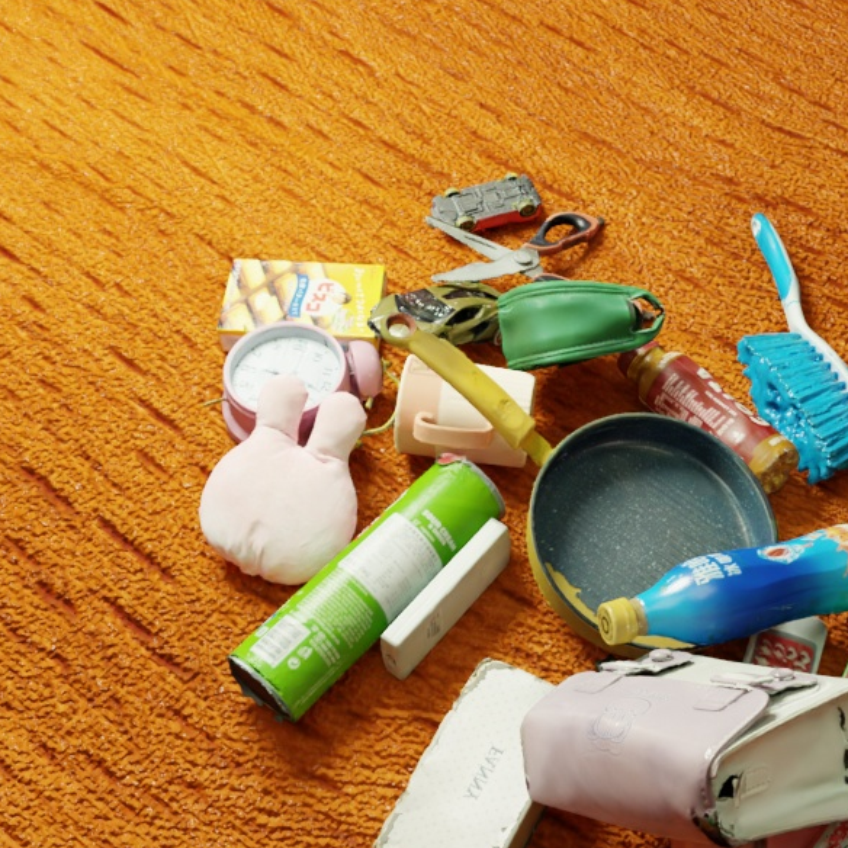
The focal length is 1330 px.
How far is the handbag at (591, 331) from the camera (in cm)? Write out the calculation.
Endpoints: (499, 331), (662, 304)
Physical span ≈ 13.8 cm
Span in pixels = √((662 - 499)² + (331 - 304)²) = 165 px
Distance = focal length · physical span / span in pixels = 1330 · 13.8 / 165 = 111.2 cm
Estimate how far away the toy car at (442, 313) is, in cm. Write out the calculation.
Endpoints: (369, 318), (497, 317)
Physical span ≈ 11.1 cm
Span in pixels = √((497 - 369)² + (318 - 317)²) = 128 px
Distance = focal length · physical span / span in pixels = 1330 · 11.1 / 128 = 115.3 cm
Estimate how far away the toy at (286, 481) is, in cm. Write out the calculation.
Endpoints: (336, 391), (272, 583)
Physical span ≈ 15.8 cm
Span in pixels = √((336 - 272)² + (583 - 391)²) = 202 px
Distance = focal length · physical span / span in pixels = 1330 · 15.8 / 202 = 104.0 cm
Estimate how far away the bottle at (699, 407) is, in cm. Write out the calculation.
Endpoints: (625, 352), (792, 470)
Physical span ≈ 17.2 cm
Span in pixels = √((792 - 625)² + (470 - 352)²) = 204 px
Distance = focal length · physical span / span in pixels = 1330 · 17.2 / 204 = 112.1 cm
